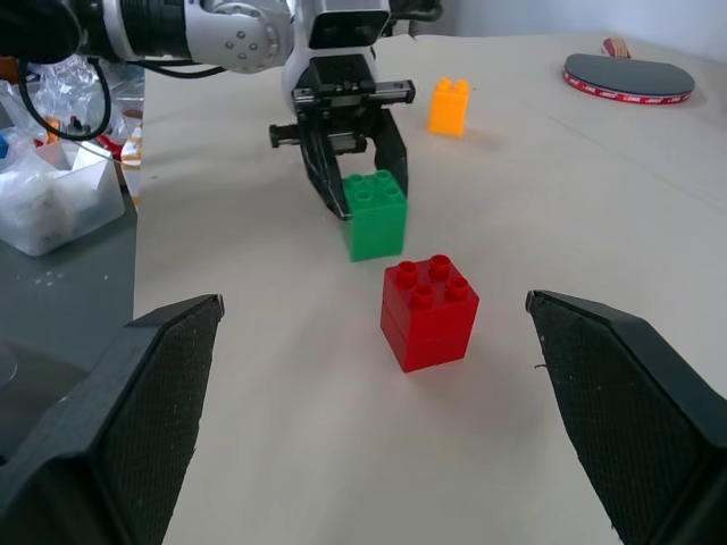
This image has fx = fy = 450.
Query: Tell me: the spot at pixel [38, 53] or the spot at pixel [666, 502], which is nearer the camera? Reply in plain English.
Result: That's the spot at pixel [666, 502].
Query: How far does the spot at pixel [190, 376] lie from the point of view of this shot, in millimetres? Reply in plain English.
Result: Looks like 82 millimeters.
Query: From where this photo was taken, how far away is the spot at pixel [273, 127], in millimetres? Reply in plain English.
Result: Depth: 307 millimeters.
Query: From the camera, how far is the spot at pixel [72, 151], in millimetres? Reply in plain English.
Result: It's about 1391 millimeters away.
